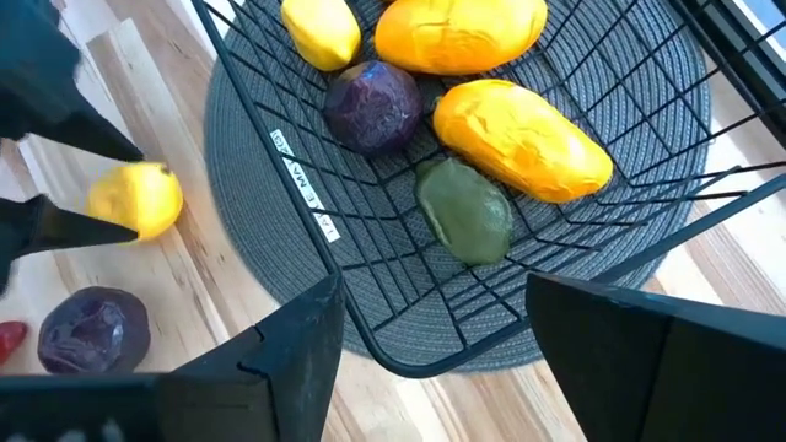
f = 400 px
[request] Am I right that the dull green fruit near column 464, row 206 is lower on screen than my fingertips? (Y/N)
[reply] N
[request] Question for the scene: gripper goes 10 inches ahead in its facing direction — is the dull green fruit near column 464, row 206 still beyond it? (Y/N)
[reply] N
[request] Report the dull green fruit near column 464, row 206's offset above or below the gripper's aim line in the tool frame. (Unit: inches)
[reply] down: 0.9 inches
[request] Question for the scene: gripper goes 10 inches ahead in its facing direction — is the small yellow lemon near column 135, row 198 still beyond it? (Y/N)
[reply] N
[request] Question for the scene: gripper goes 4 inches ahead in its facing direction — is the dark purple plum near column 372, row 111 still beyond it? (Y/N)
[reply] Y
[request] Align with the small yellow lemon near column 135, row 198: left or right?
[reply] left
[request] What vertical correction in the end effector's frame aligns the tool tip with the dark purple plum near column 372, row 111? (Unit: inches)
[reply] up: 1.3 inches
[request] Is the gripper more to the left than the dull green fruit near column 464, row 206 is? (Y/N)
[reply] Y
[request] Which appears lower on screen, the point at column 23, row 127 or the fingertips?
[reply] the fingertips
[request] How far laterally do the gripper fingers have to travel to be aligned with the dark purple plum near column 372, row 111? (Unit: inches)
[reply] left: 1.1 inches
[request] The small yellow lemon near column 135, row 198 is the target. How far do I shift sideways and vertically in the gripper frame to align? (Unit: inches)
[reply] left: 7.5 inches, then down: 0.9 inches
